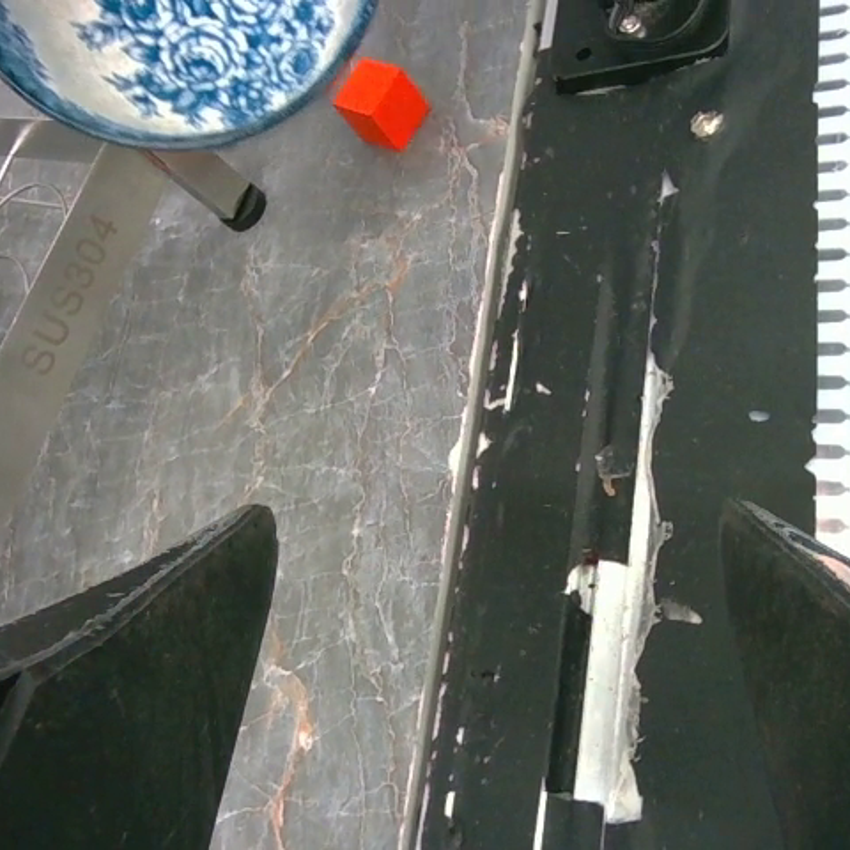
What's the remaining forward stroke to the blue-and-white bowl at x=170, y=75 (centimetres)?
approx. 16.3 centimetres
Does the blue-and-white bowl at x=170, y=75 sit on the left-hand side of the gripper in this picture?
yes
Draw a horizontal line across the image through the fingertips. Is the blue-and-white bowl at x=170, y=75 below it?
no
